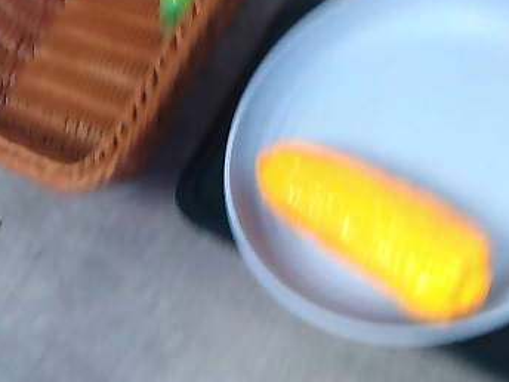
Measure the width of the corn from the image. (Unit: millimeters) about 48 millimetres
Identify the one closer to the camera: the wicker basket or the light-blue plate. the light-blue plate
